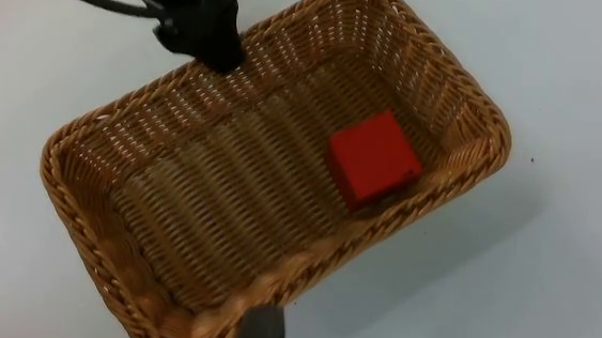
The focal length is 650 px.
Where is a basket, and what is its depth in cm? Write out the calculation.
Pixel: (200, 208)
Edges: (89, 273), (441, 44)
Size in pixels = √((441 - 89)² + (273 - 44)²) = 420 px
Real size ≈ 29.4 cm
Distance from the camera = focal length · real size / size in pixels = 650 · 29.4 / 420 = 45.5 cm
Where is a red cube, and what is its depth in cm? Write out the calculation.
Pixel: (373, 160)
Edges: (334, 178), (407, 141)
Size in pixels = √((407 - 334)² + (178 - 141)²) = 82 px
Real size ≈ 5.8 cm
Distance from the camera = focal length · real size / size in pixels = 650 · 5.8 / 82 = 46.0 cm
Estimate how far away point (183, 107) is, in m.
0.492
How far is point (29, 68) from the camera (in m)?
0.560
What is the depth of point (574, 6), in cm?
56.6
